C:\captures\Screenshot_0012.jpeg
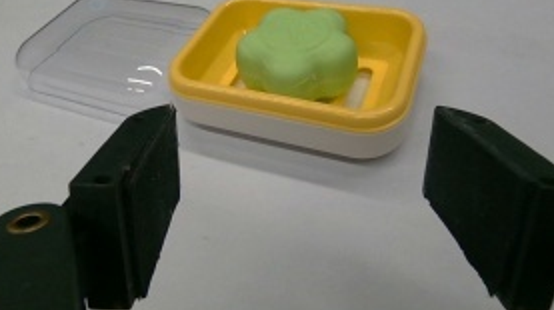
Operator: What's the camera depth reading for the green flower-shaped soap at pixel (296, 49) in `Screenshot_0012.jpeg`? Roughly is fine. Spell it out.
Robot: twenty-two centimetres
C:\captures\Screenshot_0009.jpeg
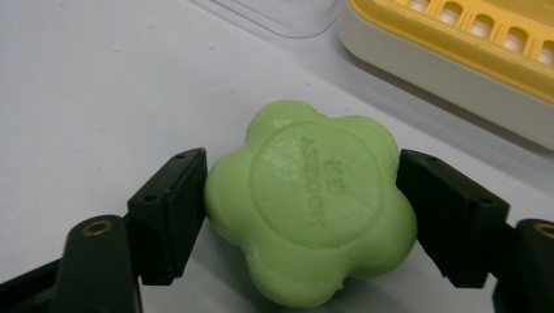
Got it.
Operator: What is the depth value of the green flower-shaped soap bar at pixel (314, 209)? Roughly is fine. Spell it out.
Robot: seven centimetres
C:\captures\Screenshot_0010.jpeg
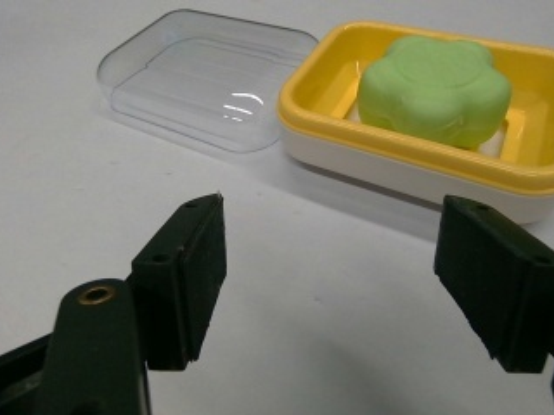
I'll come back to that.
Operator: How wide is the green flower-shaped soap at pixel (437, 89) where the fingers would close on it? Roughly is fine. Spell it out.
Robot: six centimetres
